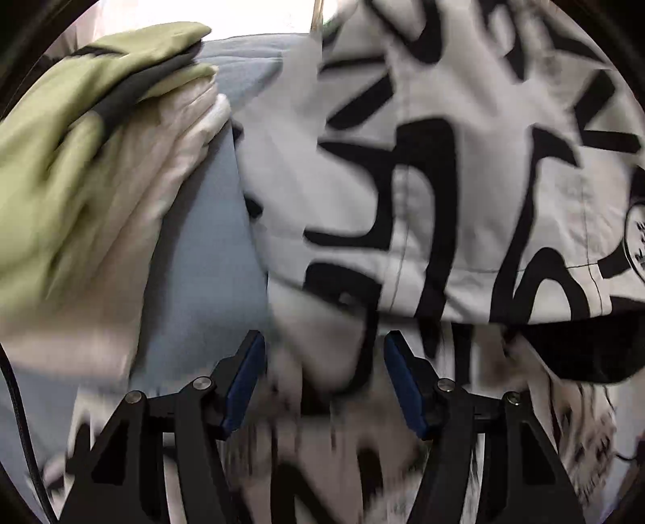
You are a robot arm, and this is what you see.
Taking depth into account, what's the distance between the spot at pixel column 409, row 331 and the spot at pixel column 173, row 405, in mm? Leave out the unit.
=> 124
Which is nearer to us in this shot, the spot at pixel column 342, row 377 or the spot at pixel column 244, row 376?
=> spot at pixel column 244, row 376
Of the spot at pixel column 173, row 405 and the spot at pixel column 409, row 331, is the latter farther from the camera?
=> Yes
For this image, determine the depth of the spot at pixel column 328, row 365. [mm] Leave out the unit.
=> 128
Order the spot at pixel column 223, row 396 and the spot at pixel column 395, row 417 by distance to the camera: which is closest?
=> spot at pixel column 223, row 396
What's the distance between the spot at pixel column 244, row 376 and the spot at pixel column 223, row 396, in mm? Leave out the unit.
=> 16
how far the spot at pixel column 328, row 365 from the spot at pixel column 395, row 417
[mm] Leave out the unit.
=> 52
